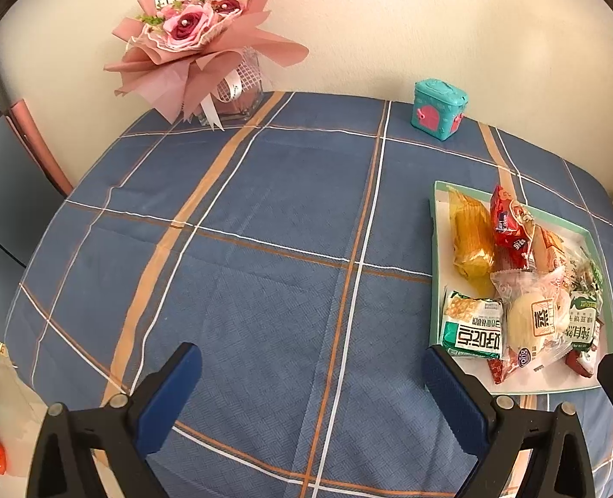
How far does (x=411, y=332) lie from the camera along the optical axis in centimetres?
22.5

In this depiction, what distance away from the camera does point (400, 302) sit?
0.799 feet

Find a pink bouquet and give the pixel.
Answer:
[193, 38]

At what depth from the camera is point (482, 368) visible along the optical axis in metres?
0.194

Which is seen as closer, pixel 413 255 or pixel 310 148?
pixel 413 255

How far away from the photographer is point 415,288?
25.0cm

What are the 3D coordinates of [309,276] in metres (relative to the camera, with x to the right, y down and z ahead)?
(0.003, 0.028, 0.268)

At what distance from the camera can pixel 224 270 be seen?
11.01 inches

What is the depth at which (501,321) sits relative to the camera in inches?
7.20

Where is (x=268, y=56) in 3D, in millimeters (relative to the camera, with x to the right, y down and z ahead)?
(-56, -287, 313)

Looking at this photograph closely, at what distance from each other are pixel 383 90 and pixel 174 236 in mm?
478

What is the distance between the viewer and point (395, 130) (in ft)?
1.316

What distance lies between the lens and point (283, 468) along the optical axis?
0.540 feet

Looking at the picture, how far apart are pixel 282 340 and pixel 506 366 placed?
0.721ft

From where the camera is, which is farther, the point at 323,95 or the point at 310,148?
the point at 323,95

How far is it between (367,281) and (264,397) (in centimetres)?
14.9

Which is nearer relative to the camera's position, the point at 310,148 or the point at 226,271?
the point at 226,271

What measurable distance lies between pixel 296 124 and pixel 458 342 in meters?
0.410
